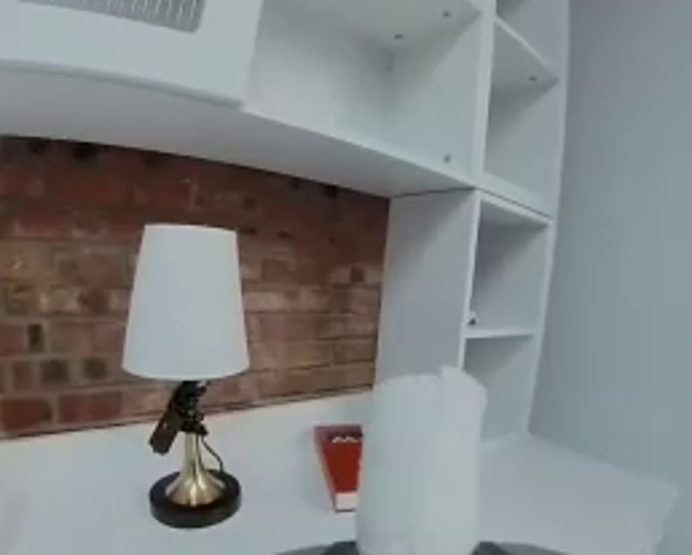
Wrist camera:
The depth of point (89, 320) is 24.6 inches.
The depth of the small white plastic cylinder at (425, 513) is 3.5 inches.
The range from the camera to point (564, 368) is 42.8 inches.
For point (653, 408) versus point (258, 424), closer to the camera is point (258, 424).
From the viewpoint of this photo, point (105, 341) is 25.2 inches away.
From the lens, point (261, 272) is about 31.2 inches away.
